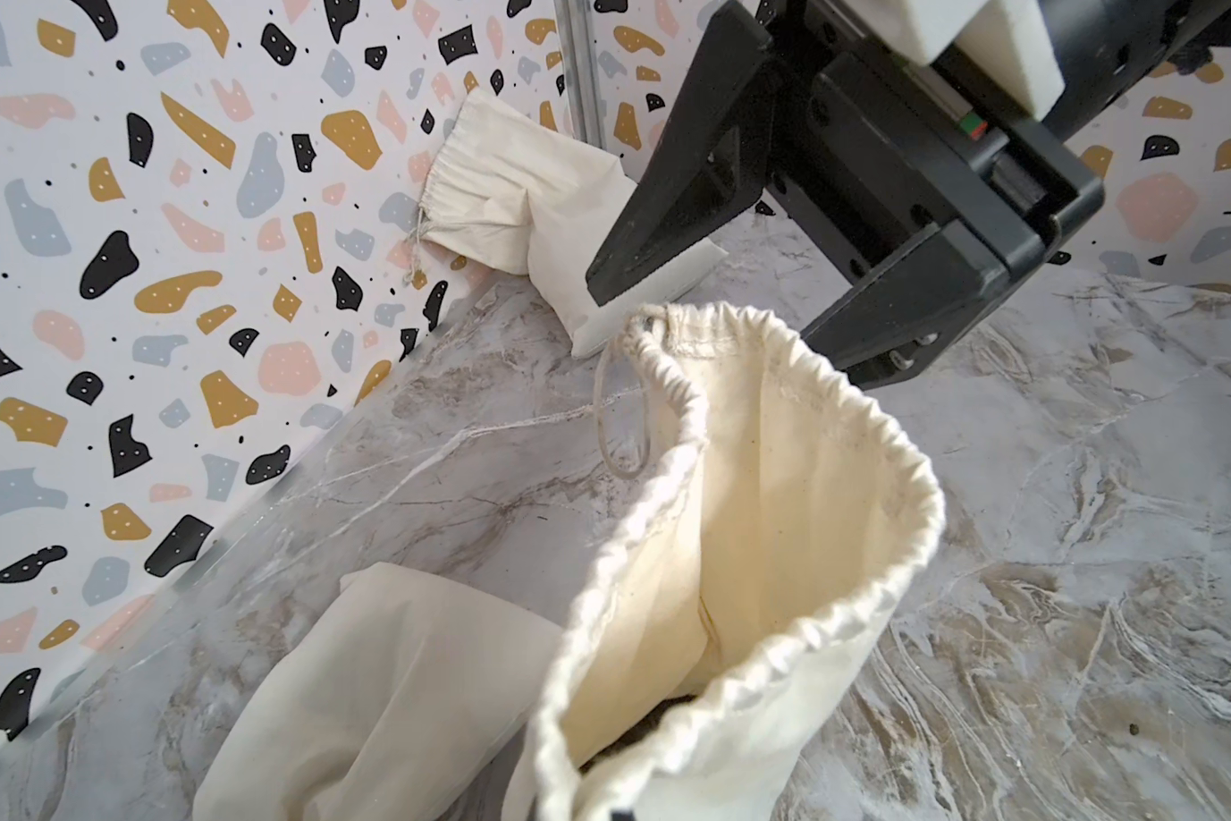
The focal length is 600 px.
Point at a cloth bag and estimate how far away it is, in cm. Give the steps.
Location: (524, 197)
Opposite edges: (520, 274), (612, 154)
Span in pixels = sqrt((612 - 520)**2 + (274 - 154)**2) = 151 px
Actual span ~ 15.1 cm
Depth = focal length * actual span / span in pixels = 600 * 15.1 / 151 = 60.0 cm
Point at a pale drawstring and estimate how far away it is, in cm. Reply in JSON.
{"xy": [655, 316], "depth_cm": 15.0}
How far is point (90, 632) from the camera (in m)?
0.474
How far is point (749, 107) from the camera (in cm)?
16.8
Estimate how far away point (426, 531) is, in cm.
49.4
